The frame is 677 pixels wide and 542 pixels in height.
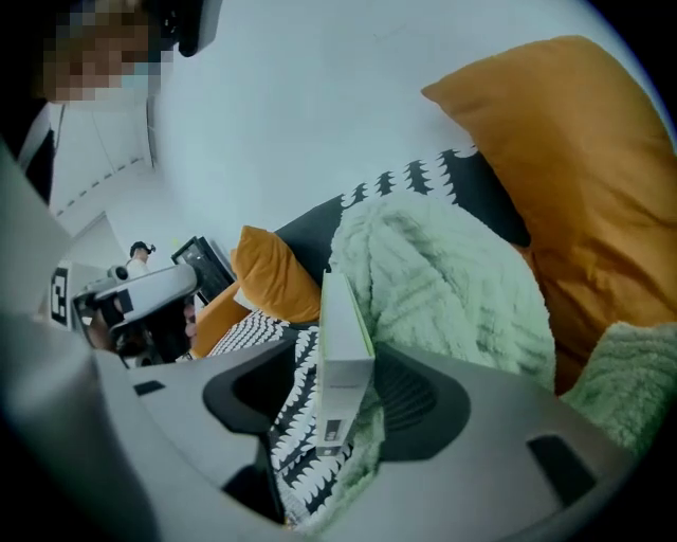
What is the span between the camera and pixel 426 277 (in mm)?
111

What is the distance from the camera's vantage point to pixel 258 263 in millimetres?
379

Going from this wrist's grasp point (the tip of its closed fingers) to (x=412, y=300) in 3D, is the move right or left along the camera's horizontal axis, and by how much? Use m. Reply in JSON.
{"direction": "right", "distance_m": 0.064}

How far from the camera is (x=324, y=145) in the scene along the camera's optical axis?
1.216ft

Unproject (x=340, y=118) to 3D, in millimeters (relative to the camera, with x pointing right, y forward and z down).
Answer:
(9, 304, -361)

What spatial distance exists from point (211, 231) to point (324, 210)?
1.59 meters

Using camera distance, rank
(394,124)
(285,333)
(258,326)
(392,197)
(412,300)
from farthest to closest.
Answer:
(258,326)
(285,333)
(394,124)
(392,197)
(412,300)

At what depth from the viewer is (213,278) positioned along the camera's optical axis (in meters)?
1.39

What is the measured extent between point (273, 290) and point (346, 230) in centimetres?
27.2

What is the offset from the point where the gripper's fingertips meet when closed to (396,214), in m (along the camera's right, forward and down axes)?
(0.069, 0.050, -0.108)

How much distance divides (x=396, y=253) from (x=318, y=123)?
1.408 feet

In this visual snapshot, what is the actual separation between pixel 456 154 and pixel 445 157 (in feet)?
0.07

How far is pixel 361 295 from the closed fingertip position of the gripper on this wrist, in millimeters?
75

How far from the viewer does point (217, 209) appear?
3.297 feet

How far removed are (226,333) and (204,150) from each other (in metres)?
1.08

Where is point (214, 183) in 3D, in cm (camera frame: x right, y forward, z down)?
(-80.0, 83.0, -54.9)

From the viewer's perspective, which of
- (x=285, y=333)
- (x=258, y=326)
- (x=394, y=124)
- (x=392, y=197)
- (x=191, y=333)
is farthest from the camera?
(x=258, y=326)

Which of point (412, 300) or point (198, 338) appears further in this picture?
point (198, 338)

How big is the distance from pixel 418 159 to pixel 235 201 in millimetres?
932

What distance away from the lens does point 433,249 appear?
122mm

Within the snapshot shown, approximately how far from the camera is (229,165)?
63.7cm

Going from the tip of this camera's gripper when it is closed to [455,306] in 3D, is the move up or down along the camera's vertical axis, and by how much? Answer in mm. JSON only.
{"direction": "up", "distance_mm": 25}

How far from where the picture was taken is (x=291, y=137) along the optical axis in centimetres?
39.8

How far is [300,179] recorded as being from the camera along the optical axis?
0.48 meters

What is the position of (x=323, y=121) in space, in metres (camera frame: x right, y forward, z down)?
(-0.034, 0.327, -0.376)

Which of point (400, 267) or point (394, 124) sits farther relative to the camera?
point (394, 124)
